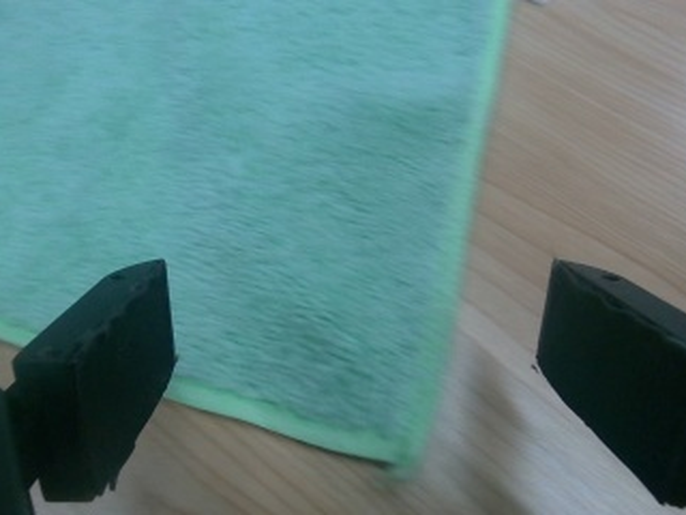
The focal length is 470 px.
Operator: Looking at this photo, what's the depth of the point at (489, 131) (centimetres)?
Robot: 16.1 centimetres.
Operator: Looking at this photo, what's the depth of the point at (350, 357) (centimetres)?
Robot: 12.6 centimetres.
Operator: Looking at this photo, what's the depth of the point at (138, 361) (centimetres)?
Robot: 7.6 centimetres.
Operator: Looking at this photo, what's the depth of the point at (266, 359) (centimetres)?
Robot: 12.6 centimetres.
